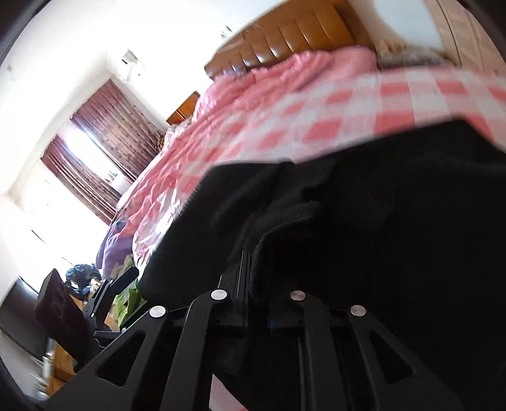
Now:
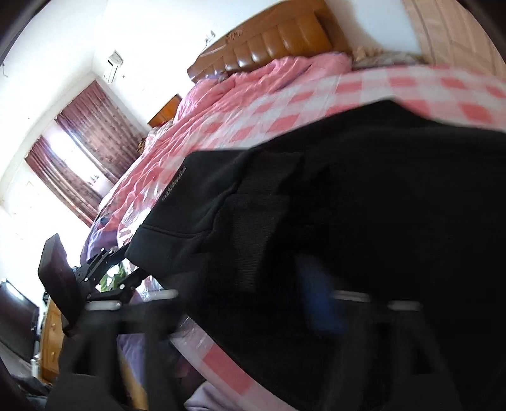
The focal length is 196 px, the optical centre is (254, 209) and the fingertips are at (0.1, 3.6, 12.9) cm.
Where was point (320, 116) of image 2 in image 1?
[368, 123]
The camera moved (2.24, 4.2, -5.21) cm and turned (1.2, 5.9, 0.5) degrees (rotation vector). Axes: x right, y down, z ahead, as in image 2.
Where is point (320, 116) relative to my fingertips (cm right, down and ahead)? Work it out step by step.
In image 1: (368, 123)
Lens distortion: too large to triangulate
Estimated depth ≈ 28.1 cm
Right of the camera ≈ 10.7 cm
Down from the camera ≈ -15.2 cm
Offset = (right, down, depth) - fingertips = (10.7, -15.2, 28.1) - (0.1, 3.6, 12.9) = (10.6, -18.8, 15.2) cm
Would the fingertips close on that exact spot? no
